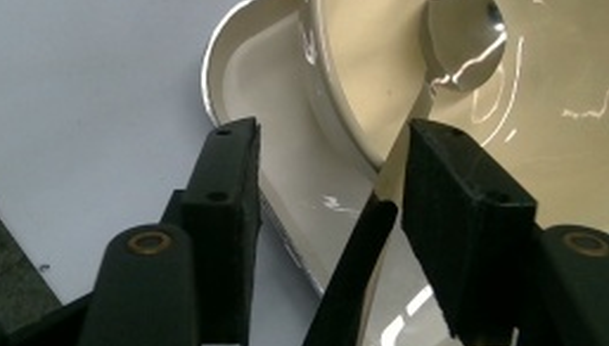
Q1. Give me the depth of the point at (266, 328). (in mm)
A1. 182mm

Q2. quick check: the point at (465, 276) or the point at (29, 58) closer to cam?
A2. The point at (465, 276)

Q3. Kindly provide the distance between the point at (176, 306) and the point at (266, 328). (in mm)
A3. 126mm

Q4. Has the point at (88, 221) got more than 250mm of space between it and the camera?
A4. No

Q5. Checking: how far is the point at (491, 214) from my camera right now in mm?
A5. 76mm

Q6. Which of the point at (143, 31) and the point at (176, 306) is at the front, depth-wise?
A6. The point at (176, 306)

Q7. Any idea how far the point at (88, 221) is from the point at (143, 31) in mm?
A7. 66mm

